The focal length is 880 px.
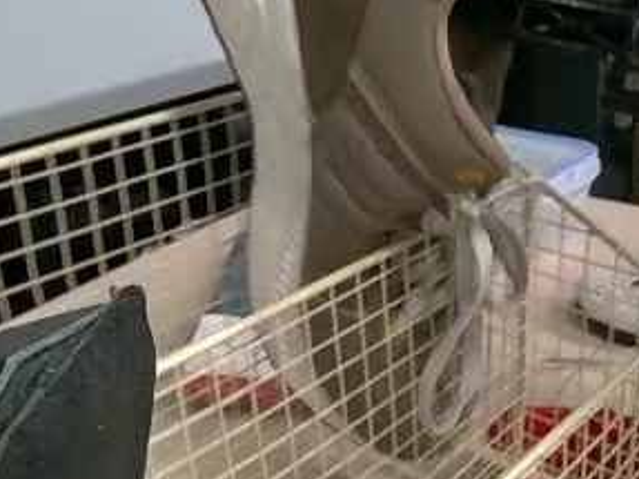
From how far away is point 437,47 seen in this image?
0.795 ft

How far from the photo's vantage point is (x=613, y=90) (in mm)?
251

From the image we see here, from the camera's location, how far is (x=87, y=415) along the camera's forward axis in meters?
0.079

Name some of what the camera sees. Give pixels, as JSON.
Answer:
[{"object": "tan sneaker", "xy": [368, 65]}]

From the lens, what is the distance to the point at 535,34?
10.18 inches

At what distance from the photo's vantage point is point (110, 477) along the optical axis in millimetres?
84

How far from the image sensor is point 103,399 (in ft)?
0.276
